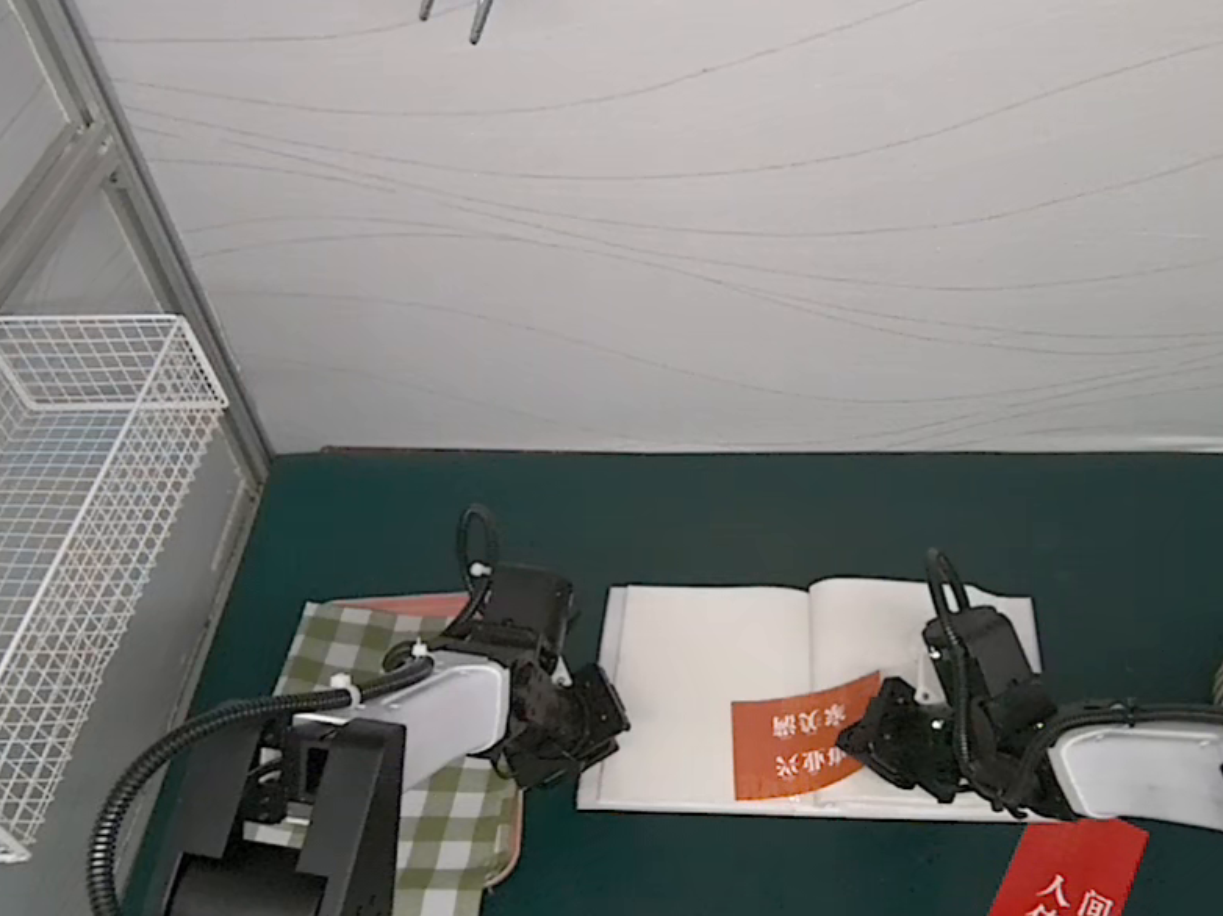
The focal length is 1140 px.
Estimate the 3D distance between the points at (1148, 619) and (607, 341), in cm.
60.3
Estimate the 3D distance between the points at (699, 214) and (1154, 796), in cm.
66.7
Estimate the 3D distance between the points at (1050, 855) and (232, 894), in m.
0.652
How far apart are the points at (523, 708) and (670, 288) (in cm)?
51.3
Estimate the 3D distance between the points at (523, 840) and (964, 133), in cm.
70.2
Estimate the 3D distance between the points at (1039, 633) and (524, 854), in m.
0.512
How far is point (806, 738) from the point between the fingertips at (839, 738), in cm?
3.6
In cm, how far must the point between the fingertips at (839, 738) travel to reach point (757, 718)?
7.8
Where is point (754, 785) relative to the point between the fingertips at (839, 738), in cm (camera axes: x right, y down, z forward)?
-7.3, 4.0, -0.1
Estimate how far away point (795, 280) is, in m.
1.103
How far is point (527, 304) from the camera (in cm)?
111.0
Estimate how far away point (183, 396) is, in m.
0.775
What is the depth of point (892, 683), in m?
0.895
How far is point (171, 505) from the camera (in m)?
0.750
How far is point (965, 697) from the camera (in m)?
0.808
